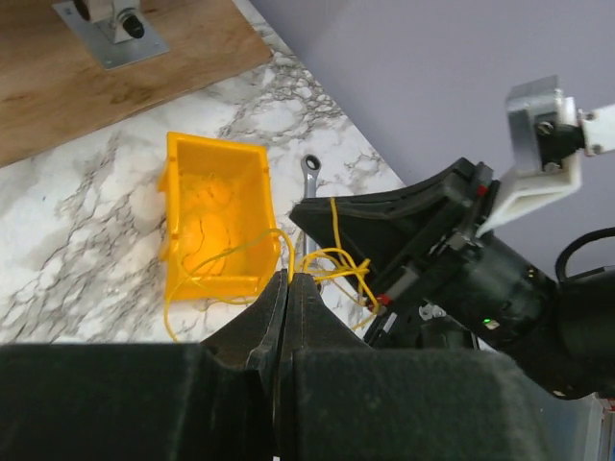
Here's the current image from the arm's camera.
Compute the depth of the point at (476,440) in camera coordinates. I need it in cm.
2.9 centimeters
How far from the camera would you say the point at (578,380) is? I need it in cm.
20.8 centimeters
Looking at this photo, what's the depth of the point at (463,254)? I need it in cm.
19.7 centimeters
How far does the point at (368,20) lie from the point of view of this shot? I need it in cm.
59.5 centimeters
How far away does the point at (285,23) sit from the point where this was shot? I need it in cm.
68.2 centimeters
